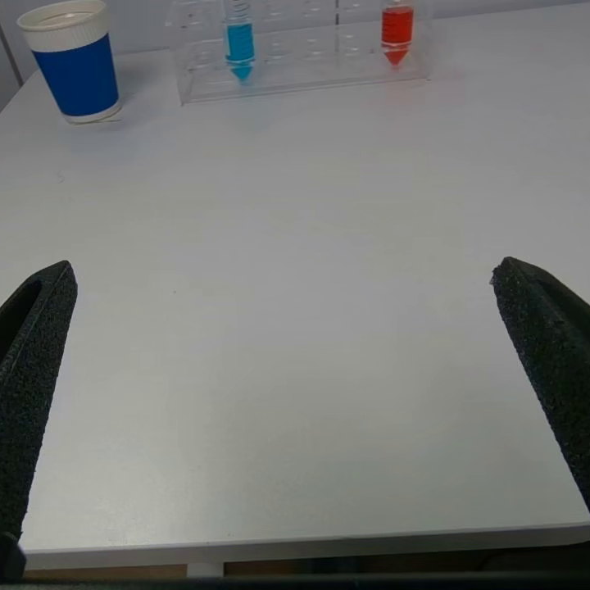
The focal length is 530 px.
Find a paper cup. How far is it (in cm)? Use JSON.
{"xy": [63, 27], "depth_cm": 44.0}
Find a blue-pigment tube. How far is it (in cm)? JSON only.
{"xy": [238, 35], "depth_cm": 49.0}
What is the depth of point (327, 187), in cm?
37.5
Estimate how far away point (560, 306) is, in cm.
9.9
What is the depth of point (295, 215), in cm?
35.4
